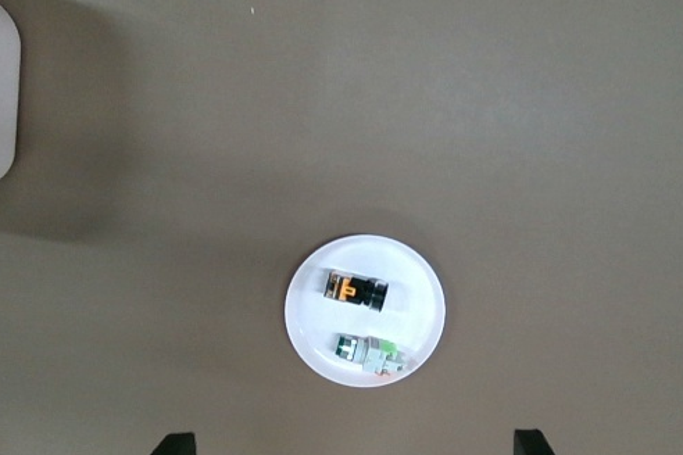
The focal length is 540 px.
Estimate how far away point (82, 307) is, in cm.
61.6
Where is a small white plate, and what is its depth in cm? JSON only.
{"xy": [422, 307], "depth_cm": 63.0}
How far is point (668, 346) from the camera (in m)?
0.660
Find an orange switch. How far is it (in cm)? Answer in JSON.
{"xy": [358, 289], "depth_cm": 61.3}
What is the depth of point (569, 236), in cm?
62.5
